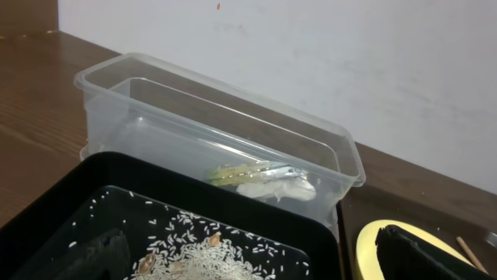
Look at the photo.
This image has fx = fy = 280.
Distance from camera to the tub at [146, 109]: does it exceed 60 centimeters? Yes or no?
No

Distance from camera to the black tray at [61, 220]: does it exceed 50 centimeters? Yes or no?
No

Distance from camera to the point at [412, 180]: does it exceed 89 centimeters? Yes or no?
No

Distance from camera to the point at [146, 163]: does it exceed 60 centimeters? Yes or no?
No

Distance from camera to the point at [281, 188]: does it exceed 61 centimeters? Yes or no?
No

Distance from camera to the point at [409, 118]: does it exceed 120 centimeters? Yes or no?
No

